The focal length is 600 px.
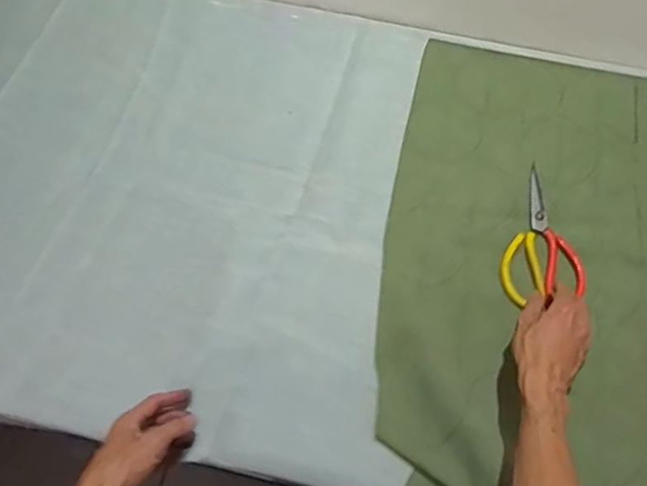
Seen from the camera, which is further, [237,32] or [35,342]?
[237,32]

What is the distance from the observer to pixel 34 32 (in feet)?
3.27

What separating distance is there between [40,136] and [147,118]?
0.15m

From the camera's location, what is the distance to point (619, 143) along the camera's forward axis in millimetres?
835

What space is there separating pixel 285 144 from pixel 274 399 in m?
0.36

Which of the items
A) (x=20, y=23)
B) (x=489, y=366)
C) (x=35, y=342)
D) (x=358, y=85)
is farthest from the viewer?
(x=20, y=23)

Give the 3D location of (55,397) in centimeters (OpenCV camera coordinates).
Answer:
(-32.3, 18.4, 78.5)

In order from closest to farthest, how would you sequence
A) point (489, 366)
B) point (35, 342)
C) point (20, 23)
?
point (489, 366)
point (35, 342)
point (20, 23)

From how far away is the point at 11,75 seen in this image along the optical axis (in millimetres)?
966

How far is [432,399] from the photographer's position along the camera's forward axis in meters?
0.72

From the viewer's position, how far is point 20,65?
968 millimetres

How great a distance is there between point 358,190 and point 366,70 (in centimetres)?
21.1

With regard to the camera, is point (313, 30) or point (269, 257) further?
point (313, 30)

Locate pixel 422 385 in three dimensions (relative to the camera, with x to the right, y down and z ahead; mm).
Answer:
(121, 171, 735)

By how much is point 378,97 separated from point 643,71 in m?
0.42

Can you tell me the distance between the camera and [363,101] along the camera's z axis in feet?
2.93

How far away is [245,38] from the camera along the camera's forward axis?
3.159 ft

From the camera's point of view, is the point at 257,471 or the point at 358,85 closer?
the point at 257,471

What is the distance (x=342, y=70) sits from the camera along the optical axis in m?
0.92

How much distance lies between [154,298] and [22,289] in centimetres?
17.1

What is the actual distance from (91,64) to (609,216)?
2.676ft

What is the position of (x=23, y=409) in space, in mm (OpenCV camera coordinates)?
(-358, 197, 784)

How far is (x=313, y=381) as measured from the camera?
762 mm
